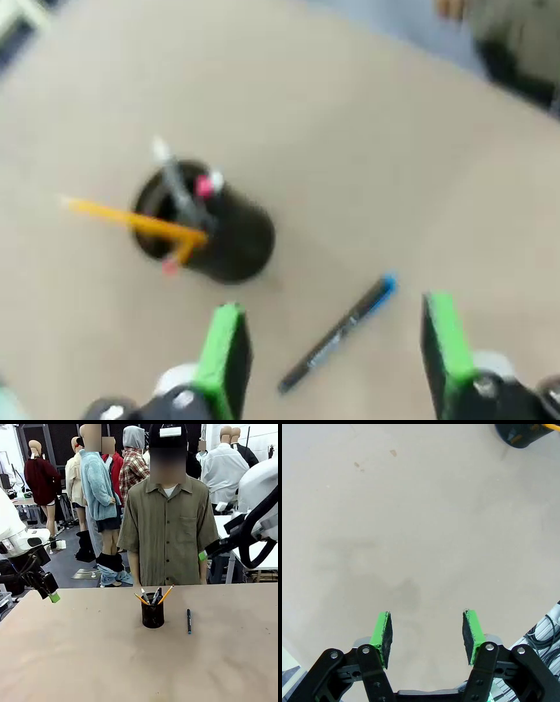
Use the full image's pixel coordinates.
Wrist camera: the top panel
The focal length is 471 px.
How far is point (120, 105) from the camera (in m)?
0.532
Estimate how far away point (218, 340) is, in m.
0.122
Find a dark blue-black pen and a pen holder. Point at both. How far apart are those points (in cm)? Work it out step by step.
Dark blue-black pen: pixel (335, 333), depth ~ 36.4 cm
Pen holder: pixel (218, 233), depth ~ 32.9 cm
Difference in the image plane ~ 11.6 cm
Depth difference = 36.4 - 32.9 = 3.5 cm
Total distance = sqrt(difference in the image plane**2 + depth difference**2) = sqrt(11.6**2 + 3.5**2) = 12.1 cm
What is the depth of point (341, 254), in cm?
39.2
